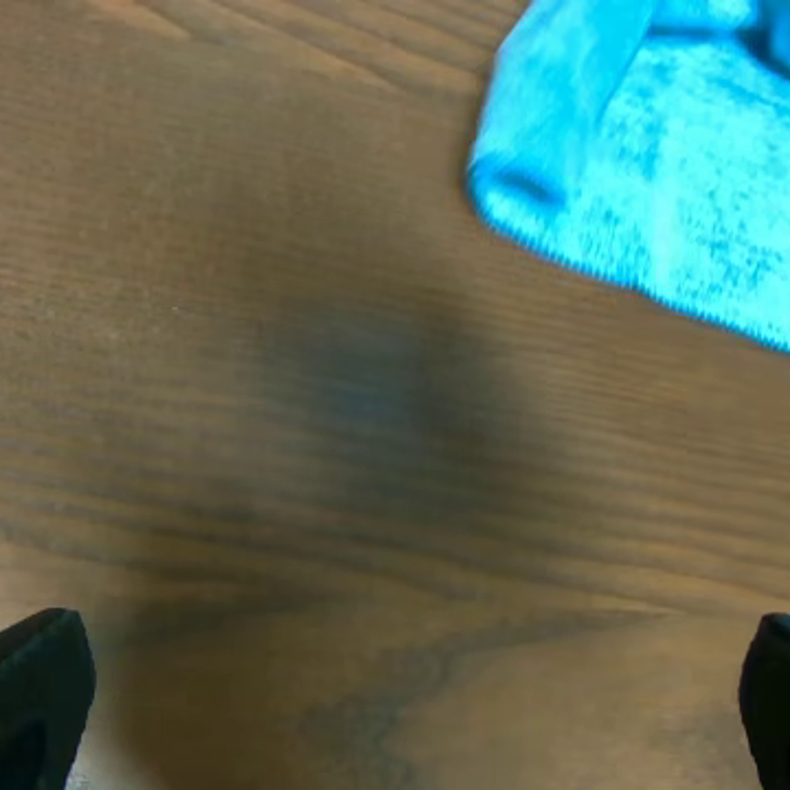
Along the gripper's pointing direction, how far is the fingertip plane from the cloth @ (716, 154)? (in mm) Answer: 239 millimetres.
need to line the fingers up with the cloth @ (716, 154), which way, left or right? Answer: Right, no doubt.
